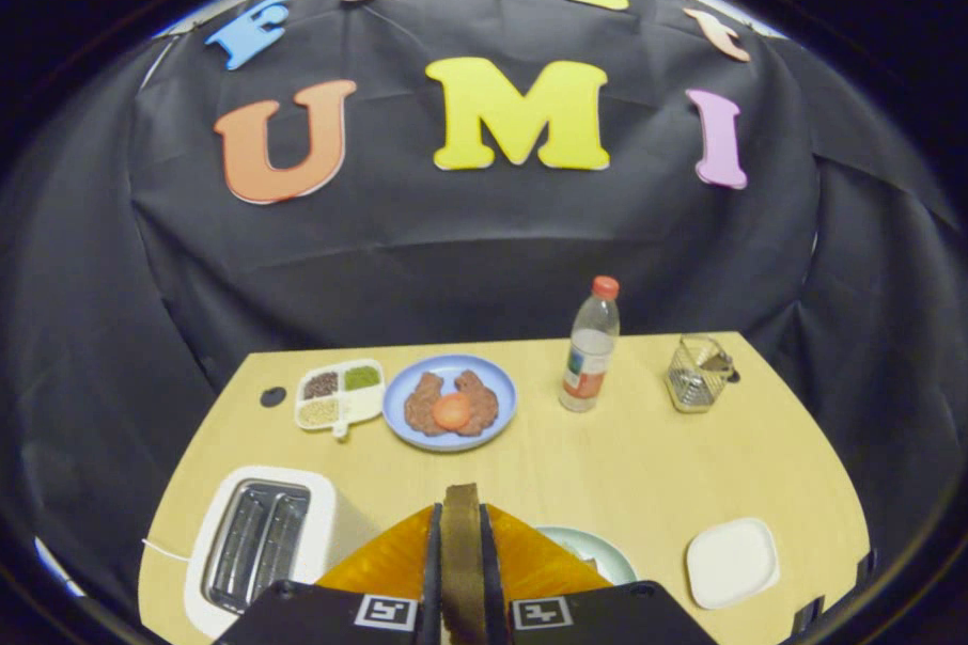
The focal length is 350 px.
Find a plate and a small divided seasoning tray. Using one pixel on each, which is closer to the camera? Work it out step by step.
Plate: pixel (447, 365), depth ≈ 59.0 cm
Small divided seasoning tray: pixel (338, 403), depth ≈ 51.9 cm
Comparison: 51.9 < 59.0
Closer to the camera: small divided seasoning tray
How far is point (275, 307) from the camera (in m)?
0.694
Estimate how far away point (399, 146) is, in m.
0.531
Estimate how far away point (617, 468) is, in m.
0.417
